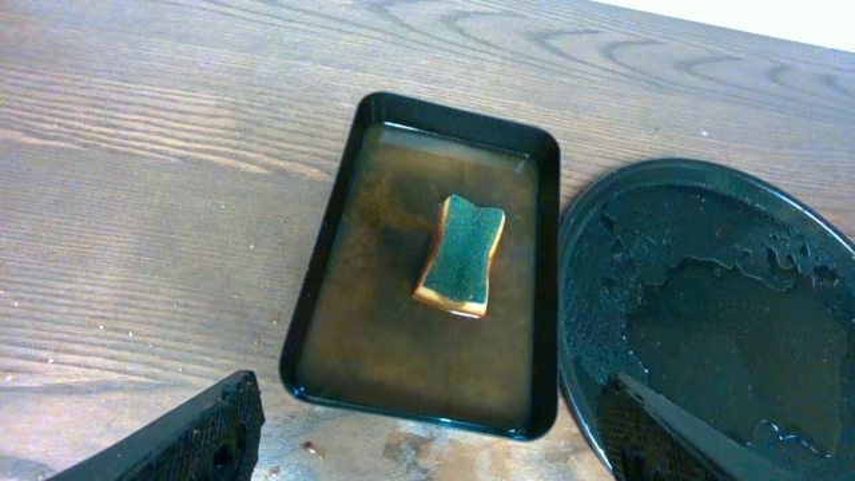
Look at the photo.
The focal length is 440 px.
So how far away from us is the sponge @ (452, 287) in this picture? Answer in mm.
326 millimetres

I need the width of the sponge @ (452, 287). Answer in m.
0.047 metres

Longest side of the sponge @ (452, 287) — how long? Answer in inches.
3.6 inches

